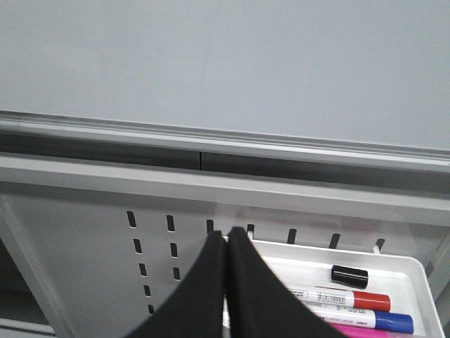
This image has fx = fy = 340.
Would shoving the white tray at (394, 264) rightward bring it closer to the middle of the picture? no
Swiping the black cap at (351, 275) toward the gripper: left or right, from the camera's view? left
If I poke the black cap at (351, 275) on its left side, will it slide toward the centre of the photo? no
